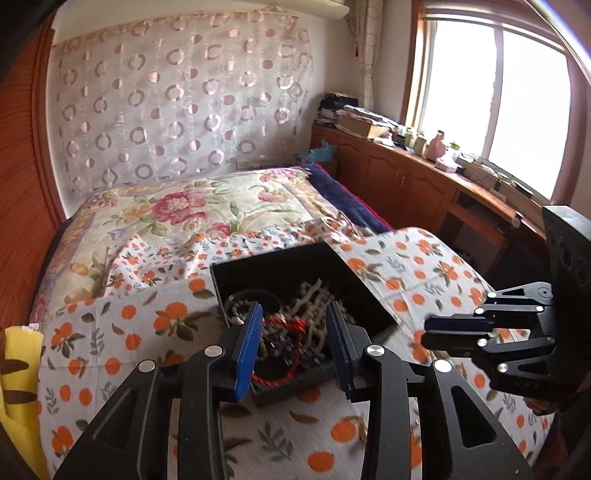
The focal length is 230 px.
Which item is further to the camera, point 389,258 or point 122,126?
point 122,126

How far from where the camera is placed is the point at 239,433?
136mm

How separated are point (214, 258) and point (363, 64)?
6.808 feet

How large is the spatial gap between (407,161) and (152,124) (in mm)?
1911

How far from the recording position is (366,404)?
0.164 m

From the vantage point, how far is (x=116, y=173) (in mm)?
1397

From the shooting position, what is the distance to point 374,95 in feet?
5.487

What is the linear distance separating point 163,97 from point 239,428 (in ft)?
6.561

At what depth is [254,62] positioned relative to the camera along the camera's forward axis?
4.539 ft

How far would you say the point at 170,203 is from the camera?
94.1 centimetres

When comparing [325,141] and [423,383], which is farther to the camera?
[325,141]

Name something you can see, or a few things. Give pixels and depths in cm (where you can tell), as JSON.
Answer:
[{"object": "orange-print cloth", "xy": [425, 266], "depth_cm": 32.7}, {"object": "yellow cloth", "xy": [19, 369]}, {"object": "black open box", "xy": [281, 267], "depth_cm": 24.2}, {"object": "floral quilt", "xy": [192, 206], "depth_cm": 93.0}, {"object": "red cord", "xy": [292, 326]}]

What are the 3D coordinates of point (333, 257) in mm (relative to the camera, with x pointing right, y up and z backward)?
(41, -6, -241)

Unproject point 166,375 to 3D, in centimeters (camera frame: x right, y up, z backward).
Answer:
(-4.8, -4.6, -6.5)

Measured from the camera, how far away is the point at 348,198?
1.123 m

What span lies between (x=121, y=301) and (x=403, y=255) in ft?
1.361

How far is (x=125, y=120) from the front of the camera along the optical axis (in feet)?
3.884

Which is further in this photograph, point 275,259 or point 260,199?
point 260,199
